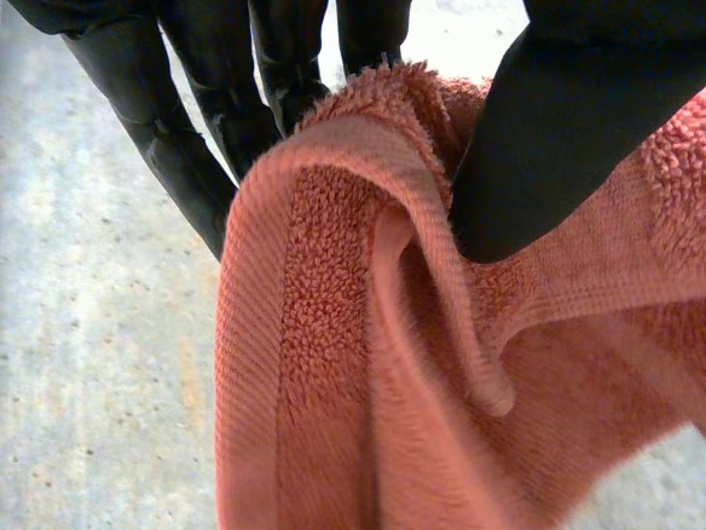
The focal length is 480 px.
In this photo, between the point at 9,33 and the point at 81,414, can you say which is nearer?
the point at 81,414

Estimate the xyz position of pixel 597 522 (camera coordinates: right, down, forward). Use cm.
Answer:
(24.4, 25.6, 46.4)

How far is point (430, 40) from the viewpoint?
82.0cm

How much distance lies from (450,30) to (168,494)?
814 millimetres

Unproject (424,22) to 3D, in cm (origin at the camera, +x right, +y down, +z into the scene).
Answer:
(12.7, -43.0, 84.0)

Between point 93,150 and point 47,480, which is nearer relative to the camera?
point 47,480

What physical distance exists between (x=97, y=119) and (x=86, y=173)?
102mm

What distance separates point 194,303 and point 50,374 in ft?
0.553

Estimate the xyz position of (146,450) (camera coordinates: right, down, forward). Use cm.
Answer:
(-20.9, 18.8, 47.7)

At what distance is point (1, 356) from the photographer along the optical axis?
52.4 centimetres

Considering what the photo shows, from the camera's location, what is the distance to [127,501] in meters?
0.455

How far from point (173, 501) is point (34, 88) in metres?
0.644

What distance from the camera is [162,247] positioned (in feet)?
1.947

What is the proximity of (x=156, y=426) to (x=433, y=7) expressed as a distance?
813 mm

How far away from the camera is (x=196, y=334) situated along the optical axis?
0.538 metres

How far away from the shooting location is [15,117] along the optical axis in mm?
692

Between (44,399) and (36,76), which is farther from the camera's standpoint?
(36,76)

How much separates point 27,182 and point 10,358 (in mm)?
250

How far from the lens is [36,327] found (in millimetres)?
541

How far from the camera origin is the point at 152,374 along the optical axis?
1.693ft

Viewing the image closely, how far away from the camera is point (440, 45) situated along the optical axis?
2.667ft
